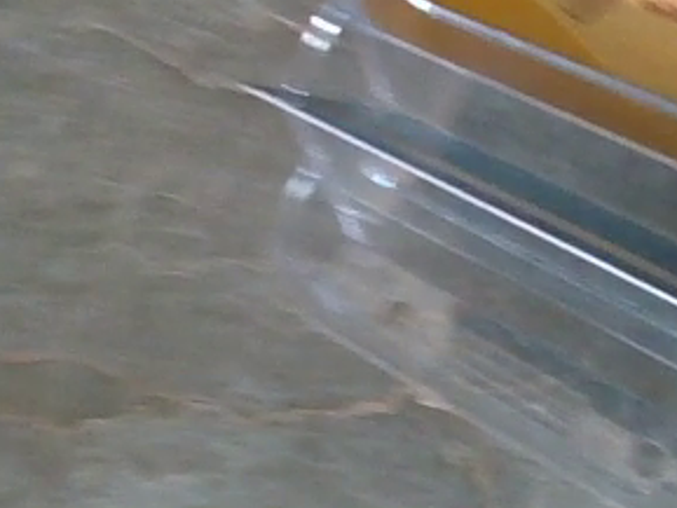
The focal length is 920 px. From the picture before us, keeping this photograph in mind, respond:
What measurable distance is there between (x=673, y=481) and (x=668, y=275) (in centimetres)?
4.1

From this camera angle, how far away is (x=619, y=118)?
0.470 feet

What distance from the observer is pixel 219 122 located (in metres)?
0.23

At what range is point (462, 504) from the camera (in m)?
0.18

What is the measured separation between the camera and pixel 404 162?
212 mm

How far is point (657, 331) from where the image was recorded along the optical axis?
0.18 metres

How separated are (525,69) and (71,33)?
156mm

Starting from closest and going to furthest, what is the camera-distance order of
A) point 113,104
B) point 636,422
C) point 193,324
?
point 636,422 → point 193,324 → point 113,104

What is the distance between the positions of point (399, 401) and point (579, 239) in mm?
51

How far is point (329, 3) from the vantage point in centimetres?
23.6

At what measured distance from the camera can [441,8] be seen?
0.15 metres

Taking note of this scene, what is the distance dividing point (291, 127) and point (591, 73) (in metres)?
0.10

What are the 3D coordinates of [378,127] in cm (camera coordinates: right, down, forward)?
(1.0, -3.0, 21.8)

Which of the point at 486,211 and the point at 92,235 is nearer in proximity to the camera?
the point at 486,211

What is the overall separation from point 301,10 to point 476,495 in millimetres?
130

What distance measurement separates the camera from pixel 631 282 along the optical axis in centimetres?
18.2

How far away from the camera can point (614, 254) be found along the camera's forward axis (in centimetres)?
18.7

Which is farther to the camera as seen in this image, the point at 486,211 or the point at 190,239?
the point at 190,239

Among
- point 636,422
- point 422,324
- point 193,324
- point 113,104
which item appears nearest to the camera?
point 636,422

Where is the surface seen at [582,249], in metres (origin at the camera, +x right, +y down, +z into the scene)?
(0.052, -0.001, 0.189)

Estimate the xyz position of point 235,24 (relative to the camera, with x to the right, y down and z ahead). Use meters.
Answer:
(-0.026, -0.060, 0.244)

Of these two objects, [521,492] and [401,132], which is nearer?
[521,492]

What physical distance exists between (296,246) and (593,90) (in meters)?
0.09
